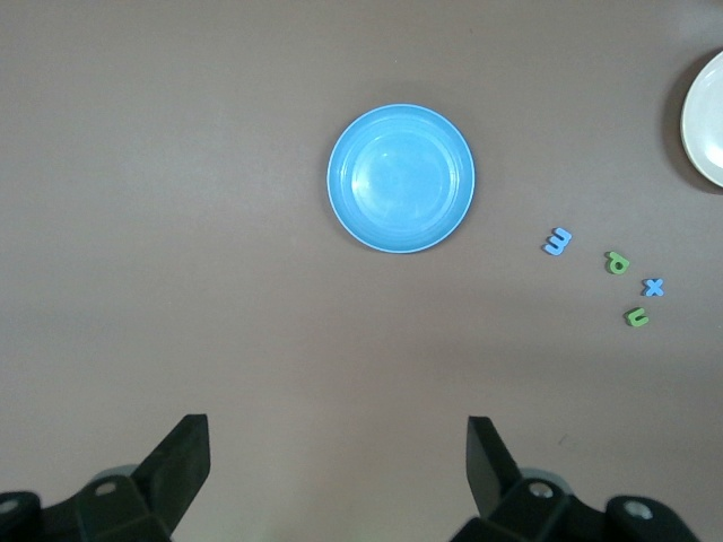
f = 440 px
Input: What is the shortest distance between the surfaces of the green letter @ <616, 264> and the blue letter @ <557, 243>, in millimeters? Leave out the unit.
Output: 58
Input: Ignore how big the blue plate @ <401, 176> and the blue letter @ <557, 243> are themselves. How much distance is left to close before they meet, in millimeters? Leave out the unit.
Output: 126
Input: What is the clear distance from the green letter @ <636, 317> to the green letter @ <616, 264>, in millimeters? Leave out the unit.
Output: 56
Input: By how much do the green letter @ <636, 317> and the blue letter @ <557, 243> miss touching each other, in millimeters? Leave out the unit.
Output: 133
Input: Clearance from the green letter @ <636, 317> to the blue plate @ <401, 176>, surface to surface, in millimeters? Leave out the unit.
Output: 279
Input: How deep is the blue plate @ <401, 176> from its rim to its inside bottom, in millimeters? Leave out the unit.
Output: 16
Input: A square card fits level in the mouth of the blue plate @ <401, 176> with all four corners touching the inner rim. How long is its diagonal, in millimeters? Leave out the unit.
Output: 185
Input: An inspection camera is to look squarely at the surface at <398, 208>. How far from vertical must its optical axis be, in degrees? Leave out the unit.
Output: 2
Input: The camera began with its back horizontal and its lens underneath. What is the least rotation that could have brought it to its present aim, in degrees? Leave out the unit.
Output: 6
